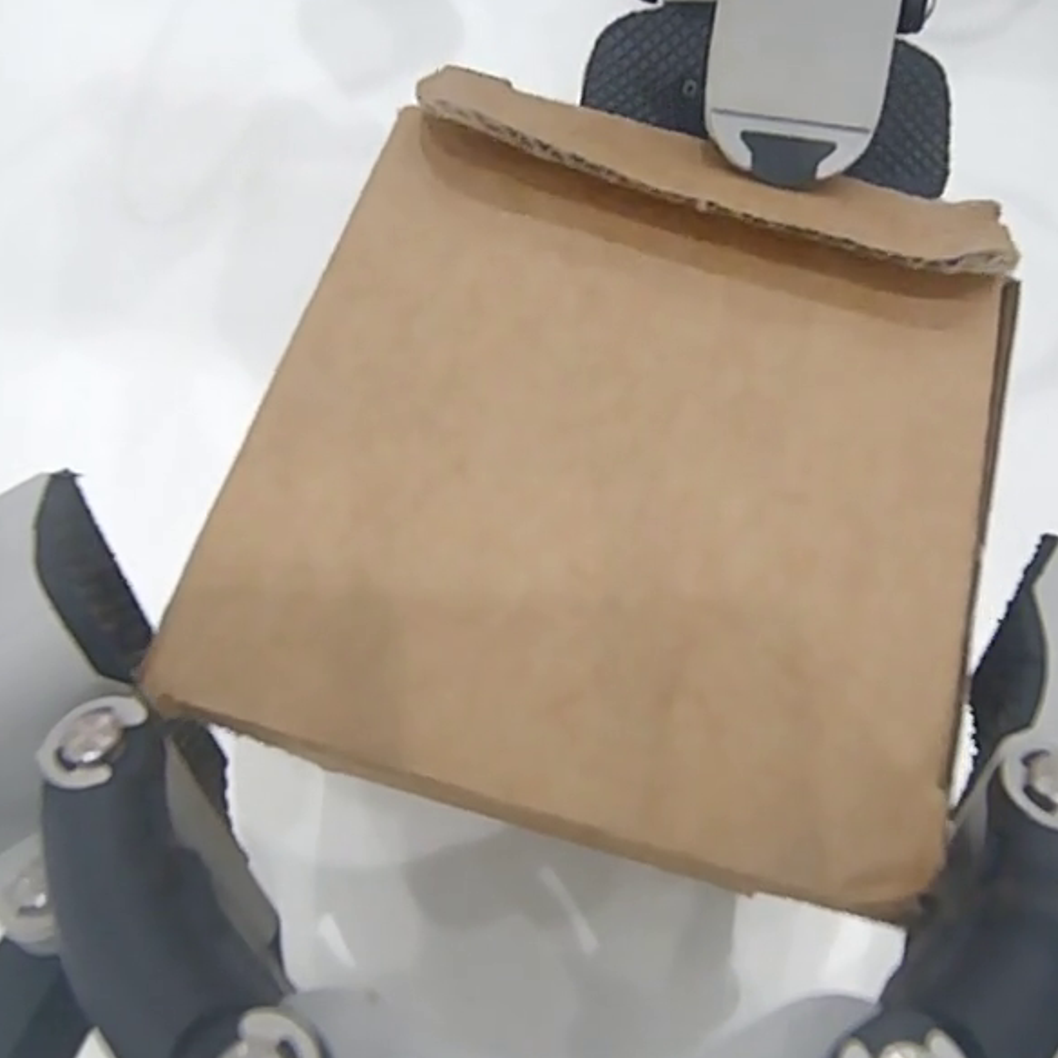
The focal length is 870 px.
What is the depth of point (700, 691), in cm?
8.6
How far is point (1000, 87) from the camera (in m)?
0.231
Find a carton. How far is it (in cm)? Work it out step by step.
Location: (605, 511)
Edges: (266, 394), (979, 576)
Span in pixels = sqrt((979 - 266)^2 + (576 - 394)^2) = 736 px
Real span ≈ 8.2 cm
Distance from the camera = focal length * real span / span in pixels = 870 * 8.2 / 736 = 9.7 cm
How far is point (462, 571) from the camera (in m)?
0.088
